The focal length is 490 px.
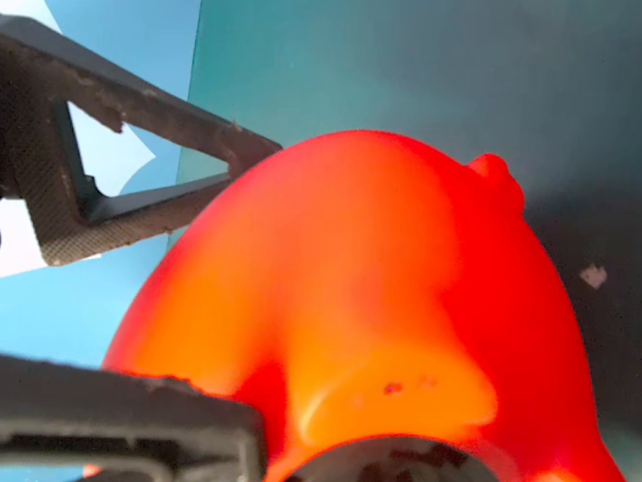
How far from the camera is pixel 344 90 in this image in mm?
240

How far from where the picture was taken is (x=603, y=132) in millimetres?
123

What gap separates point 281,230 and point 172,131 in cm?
7.1

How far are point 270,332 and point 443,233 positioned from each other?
0.107 feet

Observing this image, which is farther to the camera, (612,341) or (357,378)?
(612,341)

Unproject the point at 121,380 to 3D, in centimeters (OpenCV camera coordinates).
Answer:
(-2.7, 1.7, 7.1)

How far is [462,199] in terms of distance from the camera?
0.090 m

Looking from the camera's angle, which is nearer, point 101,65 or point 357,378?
point 357,378

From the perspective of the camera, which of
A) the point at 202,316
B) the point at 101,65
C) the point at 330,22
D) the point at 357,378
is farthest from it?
the point at 330,22

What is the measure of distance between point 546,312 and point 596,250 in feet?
0.158

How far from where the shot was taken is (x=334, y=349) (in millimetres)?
70

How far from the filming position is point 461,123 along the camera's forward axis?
16.9 centimetres

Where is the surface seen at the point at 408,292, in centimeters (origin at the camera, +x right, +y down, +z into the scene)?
(1.4, 0.7, 7.4)

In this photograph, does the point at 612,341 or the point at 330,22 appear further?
the point at 330,22

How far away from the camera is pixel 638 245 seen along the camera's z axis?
11.4cm

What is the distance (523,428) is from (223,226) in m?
0.063

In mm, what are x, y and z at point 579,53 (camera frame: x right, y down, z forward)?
(72, -49, 130)

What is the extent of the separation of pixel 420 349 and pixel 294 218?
3.3 centimetres

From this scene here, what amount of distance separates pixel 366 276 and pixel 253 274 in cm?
2.1

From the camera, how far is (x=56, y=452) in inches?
2.71

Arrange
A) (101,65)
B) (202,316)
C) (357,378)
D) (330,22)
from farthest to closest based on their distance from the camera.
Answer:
(330,22) > (101,65) > (202,316) > (357,378)

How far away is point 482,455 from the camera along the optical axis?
0.257ft

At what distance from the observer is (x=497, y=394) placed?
0.246 ft
